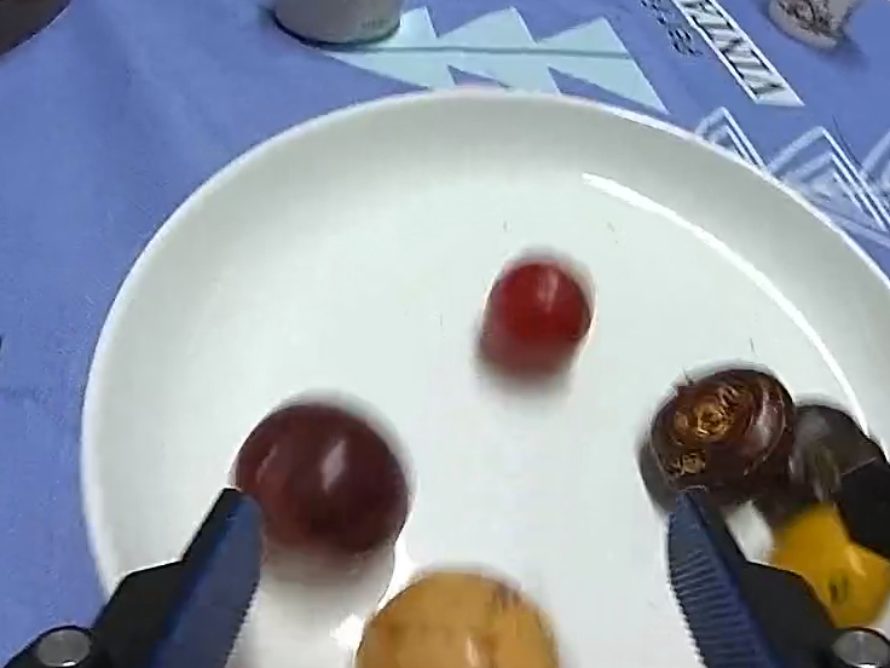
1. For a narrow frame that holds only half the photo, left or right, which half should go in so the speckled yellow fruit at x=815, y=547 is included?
right
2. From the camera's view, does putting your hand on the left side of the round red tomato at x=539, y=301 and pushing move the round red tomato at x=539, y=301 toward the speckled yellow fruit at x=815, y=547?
yes
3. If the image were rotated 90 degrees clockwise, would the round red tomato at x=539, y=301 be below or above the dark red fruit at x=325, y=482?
below
